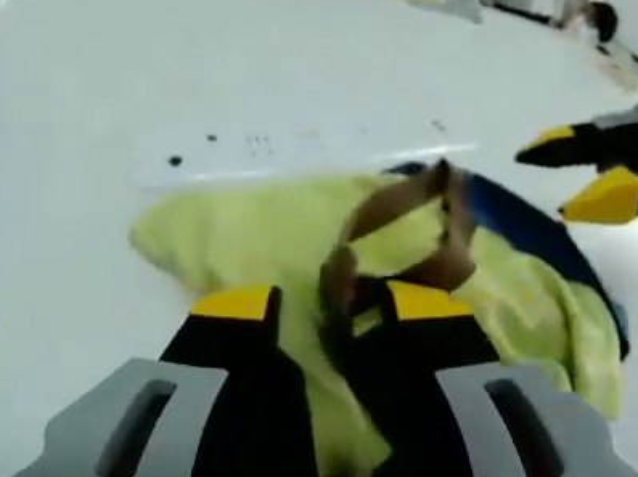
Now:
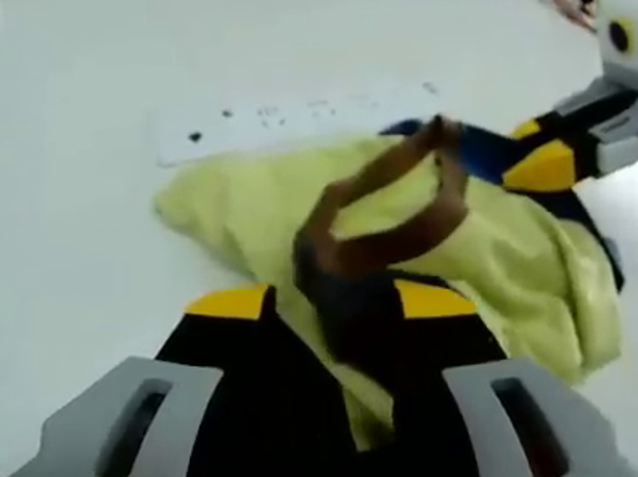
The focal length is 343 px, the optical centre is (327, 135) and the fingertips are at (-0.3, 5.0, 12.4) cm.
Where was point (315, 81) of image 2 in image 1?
[314, 111]
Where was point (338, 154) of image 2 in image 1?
[335, 191]
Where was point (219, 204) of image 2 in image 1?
[200, 239]
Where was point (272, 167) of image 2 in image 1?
[261, 201]
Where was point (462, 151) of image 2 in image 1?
[469, 199]
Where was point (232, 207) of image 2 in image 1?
[214, 243]
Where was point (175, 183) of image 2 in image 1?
[153, 212]
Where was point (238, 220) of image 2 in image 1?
[221, 258]
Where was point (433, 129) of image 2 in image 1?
[438, 173]
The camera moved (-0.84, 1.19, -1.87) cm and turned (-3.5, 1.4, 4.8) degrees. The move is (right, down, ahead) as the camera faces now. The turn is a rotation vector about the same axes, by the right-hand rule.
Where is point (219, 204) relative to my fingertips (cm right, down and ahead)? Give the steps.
Match in image 1: (200, 239)
Lens distortion: too large to triangulate
Depth ≈ 17.7 cm
Right of the camera ≈ -5.9 cm
Down from the camera ≈ 3.8 cm
Offset = (right, down, depth) − fingertips = (-5.9, 3.8, 17.7) − (-0.3, 5.0, 12.4) = (-5.6, -1.2, 5.3) cm
Would closing now pinch that exact spot? no
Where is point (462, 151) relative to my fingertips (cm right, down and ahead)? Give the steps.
Match in image 1: (469, 199)
Lens distortion: too large to triangulate
Depth ≈ 22.1 cm
Right of the camera ≈ 9.2 cm
Down from the camera ≈ 1.1 cm
Offset = (right, down, depth) − fingertips = (9.2, 1.1, 22.1) − (-0.3, 5.0, 12.4) = (9.5, -3.9, 9.7) cm
Would closing now pinch that exact spot? no
